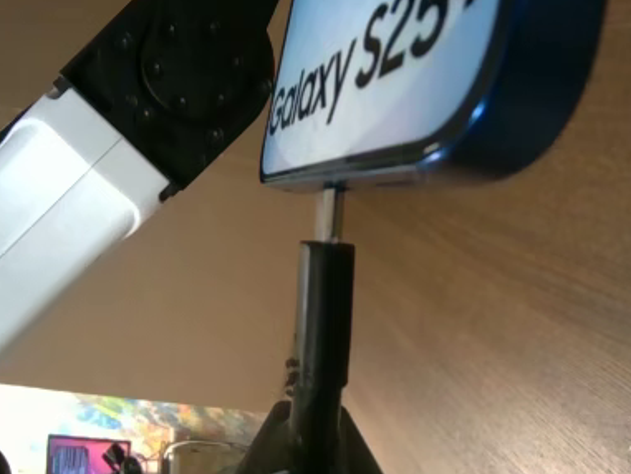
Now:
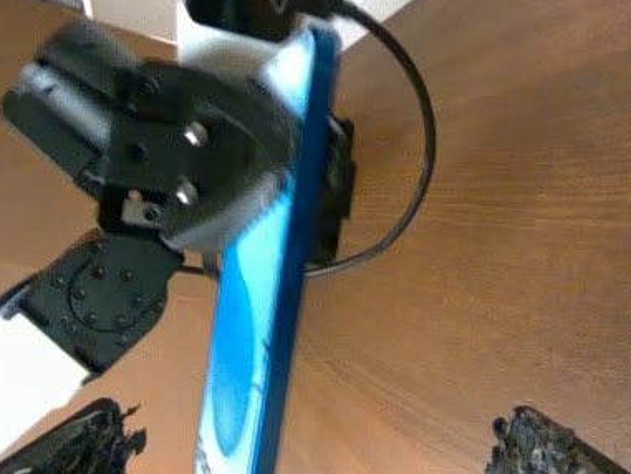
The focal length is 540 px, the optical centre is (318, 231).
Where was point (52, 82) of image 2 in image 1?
moved
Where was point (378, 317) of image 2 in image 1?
[521, 172]
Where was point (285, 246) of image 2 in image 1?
moved
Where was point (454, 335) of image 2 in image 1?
out of view
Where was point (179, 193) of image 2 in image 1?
moved
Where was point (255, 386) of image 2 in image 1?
moved
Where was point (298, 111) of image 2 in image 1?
moved
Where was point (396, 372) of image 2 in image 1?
[553, 241]
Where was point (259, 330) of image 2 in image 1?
moved
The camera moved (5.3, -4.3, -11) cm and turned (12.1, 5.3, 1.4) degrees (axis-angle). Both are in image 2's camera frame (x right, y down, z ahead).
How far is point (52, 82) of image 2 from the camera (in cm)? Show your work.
Match in image 1: it moved, so can't triangulate
Depth ≈ 23.5 cm
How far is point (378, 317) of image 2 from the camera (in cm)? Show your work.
Match in image 1: (521, 172)
Lens distortion: small
Without the rotation = (521, 172) rotated by (-12.1, -5.3, -1.4) degrees = (465, 282)
Disparity in x = 465 - 378 = 87 px
Pixels from centre = 465 - 318 = 147 px
Depth = (focal length × move right - pixels from centre × move ahead) / disparity = (540 × 5.3 - 147 × (-11)) / 87 = (2862 - (-1617)) / 87 = 4479 / 87 = 51.5 cm
